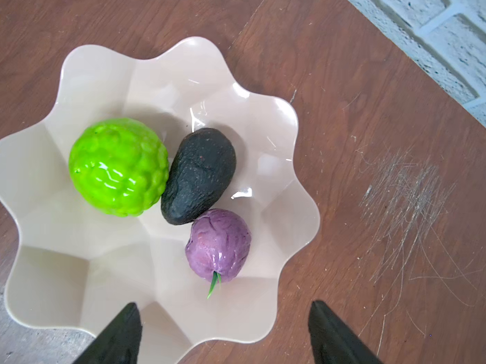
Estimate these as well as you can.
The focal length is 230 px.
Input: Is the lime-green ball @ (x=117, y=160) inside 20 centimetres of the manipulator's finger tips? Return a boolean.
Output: true
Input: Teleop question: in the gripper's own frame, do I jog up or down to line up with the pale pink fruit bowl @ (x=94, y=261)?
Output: For pointing at the pale pink fruit bowl @ (x=94, y=261), the required vertical shift in the gripper frame is down.
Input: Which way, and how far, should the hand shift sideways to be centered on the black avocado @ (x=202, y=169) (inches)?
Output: Should be 0.7 inches left.
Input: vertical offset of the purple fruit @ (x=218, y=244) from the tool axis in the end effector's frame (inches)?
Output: The up/down move of the end effector in its own frame that lines it up with the purple fruit @ (x=218, y=244) is 1.4 inches down.
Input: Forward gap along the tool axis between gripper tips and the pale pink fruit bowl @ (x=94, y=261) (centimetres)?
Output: That'd be 9.3 centimetres.
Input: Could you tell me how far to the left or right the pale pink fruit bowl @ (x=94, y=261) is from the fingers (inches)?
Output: For the pale pink fruit bowl @ (x=94, y=261): 4.4 inches left.
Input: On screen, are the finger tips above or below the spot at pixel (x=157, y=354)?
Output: The finger tips appear above the spot at pixel (x=157, y=354) in the picture.
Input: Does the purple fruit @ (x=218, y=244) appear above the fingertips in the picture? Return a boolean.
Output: True.
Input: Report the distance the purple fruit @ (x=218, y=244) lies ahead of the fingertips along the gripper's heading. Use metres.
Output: It's 0.082 metres.
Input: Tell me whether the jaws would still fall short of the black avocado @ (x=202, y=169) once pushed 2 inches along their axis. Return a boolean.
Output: true
